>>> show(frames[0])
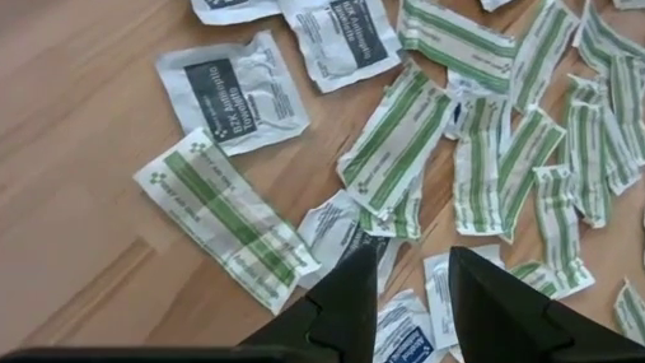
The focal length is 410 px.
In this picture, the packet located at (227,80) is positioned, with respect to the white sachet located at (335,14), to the left.
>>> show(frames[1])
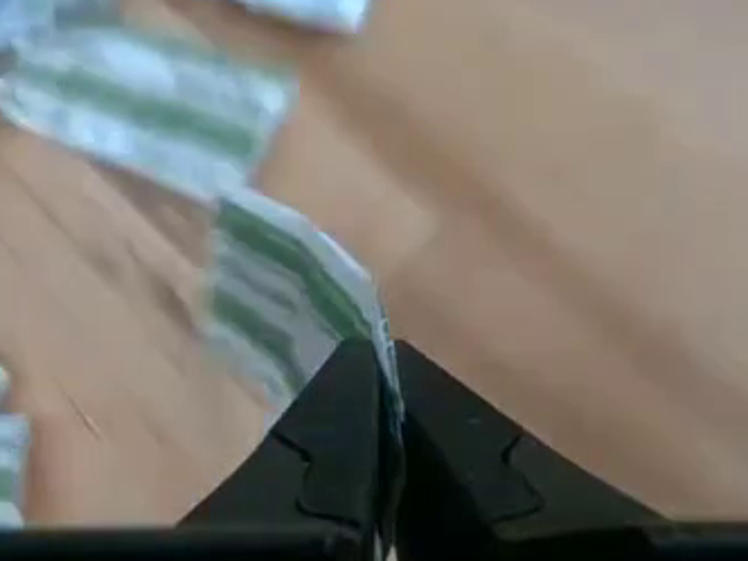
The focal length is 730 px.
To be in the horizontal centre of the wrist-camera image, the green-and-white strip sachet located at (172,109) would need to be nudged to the right.
